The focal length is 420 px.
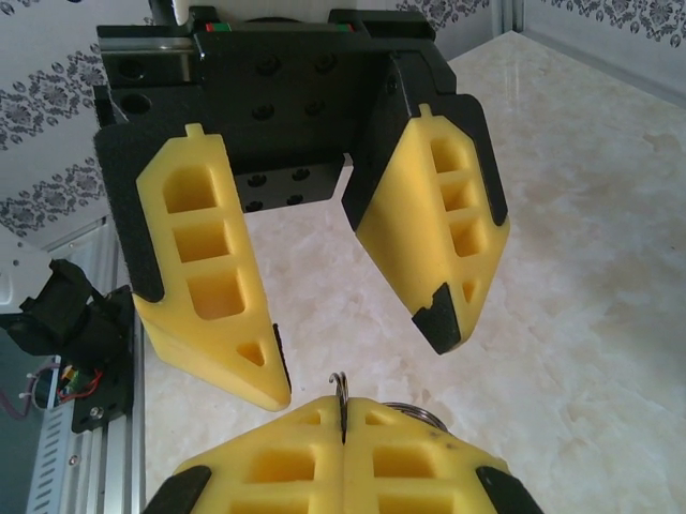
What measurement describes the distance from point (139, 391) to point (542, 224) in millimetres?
483

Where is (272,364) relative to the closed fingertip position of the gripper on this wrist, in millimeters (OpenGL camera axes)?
(-16, 12, -1)

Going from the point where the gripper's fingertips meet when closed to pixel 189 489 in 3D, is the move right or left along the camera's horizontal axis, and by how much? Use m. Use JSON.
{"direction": "left", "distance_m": 0.022}

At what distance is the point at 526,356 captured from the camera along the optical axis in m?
0.367

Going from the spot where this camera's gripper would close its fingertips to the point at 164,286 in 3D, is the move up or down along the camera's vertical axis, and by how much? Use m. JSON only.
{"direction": "up", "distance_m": 0.030}

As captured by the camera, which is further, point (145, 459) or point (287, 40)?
point (145, 459)

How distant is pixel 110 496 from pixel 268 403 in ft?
1.371

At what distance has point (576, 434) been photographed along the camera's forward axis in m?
0.319

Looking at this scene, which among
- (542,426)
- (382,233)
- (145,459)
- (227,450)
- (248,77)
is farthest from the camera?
(145,459)

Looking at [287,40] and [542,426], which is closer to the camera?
[287,40]

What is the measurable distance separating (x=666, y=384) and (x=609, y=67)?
1.547 feet

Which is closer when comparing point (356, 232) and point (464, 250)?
point (464, 250)

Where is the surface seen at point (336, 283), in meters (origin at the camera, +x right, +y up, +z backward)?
(-0.008, -0.025, -0.486)

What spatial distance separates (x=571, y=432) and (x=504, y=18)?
702mm

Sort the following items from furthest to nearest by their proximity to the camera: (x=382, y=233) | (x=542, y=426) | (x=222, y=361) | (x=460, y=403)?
(x=460, y=403), (x=542, y=426), (x=382, y=233), (x=222, y=361)

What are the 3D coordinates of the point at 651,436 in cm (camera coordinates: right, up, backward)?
(22.4, -12.7, -30.3)

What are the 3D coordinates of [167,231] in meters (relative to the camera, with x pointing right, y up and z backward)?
(-0.037, 0.006, -0.090)

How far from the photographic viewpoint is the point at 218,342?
9.0cm

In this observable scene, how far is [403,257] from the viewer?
0.133 meters

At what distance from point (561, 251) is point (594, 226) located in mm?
45

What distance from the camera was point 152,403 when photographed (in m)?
0.459

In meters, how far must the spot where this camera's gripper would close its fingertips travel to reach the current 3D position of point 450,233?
0.056

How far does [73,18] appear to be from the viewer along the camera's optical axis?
54.5 centimetres

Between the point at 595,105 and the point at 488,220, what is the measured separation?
53.8 centimetres

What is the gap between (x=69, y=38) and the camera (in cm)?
55.6

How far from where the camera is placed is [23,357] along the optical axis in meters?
0.573

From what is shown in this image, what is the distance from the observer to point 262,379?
3.65 inches
